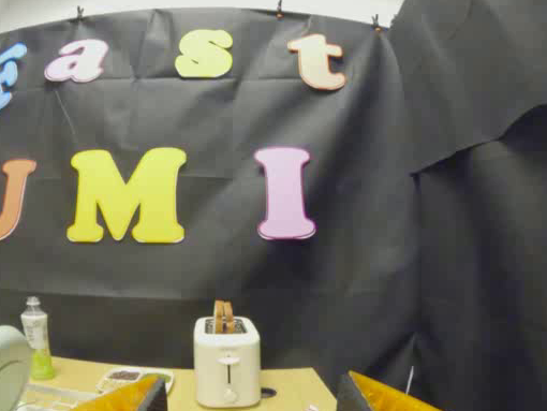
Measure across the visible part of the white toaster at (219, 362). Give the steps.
Real size: about 12.1 cm
Opposite edges: (194, 362), (260, 362)
Apparent size = 260 - 194 = 66 px
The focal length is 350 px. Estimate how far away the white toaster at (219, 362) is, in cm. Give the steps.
Depth = focal length * real size / apparent size = 350 * 12.1 / 66 = 64.2 cm
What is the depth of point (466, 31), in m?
0.617
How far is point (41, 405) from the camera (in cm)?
46.0
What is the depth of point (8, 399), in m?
0.321
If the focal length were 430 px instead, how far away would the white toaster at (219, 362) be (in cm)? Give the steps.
Depth = focal length * real size / apparent size = 430 * 12.1 / 66 = 78.8 cm
